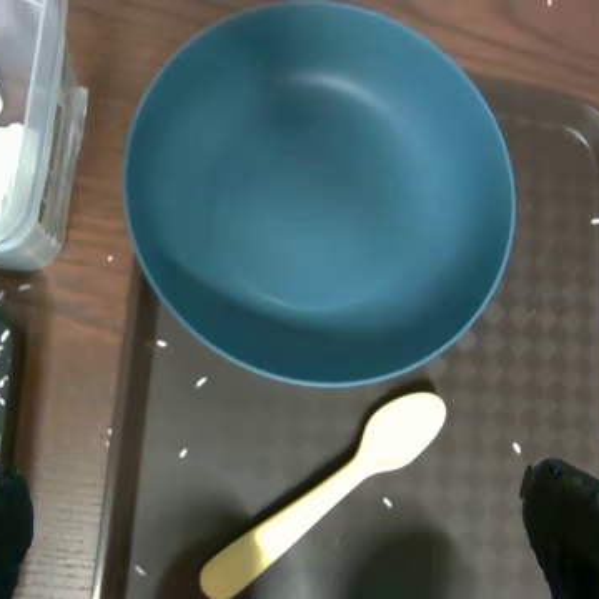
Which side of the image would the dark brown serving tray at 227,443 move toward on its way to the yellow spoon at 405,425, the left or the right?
Right
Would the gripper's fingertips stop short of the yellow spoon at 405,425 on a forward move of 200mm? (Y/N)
N
